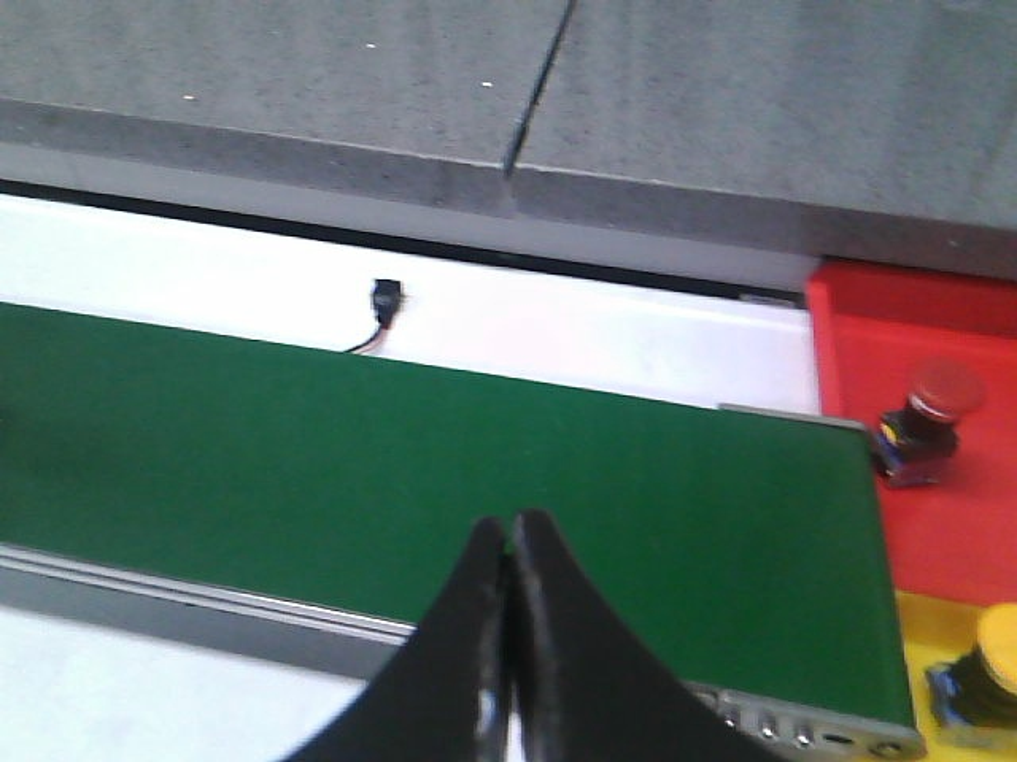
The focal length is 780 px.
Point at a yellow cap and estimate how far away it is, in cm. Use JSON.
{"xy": [997, 623], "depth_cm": 33.6}
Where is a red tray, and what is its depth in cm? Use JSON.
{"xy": [881, 318], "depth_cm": 56.3}
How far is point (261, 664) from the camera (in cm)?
39.3
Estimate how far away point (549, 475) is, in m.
0.388
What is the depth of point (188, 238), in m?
0.624
